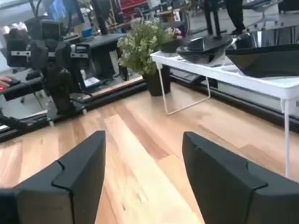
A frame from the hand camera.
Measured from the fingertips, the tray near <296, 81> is 21.0 centimeters away.
